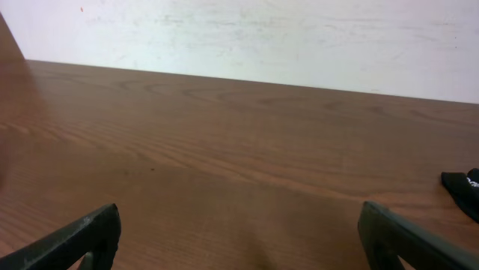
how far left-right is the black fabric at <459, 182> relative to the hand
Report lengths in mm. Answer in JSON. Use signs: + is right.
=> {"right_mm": 295}
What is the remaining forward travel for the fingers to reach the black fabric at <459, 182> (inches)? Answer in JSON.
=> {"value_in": 7.7}
